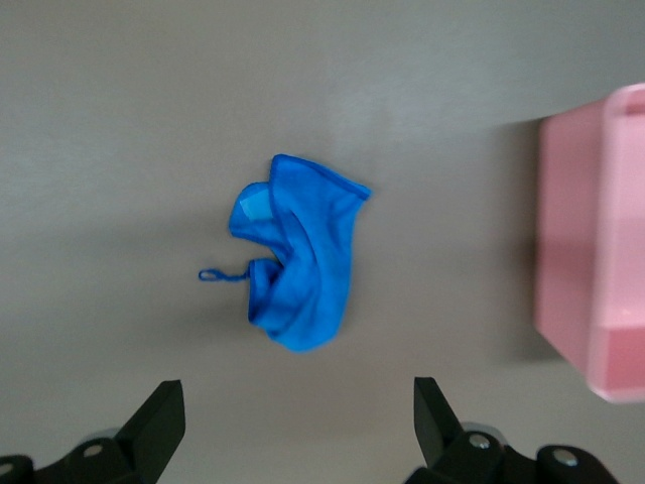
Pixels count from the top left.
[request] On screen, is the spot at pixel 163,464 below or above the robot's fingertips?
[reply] below
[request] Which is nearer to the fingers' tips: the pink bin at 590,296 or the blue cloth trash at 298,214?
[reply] blue cloth trash
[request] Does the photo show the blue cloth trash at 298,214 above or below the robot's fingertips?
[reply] above
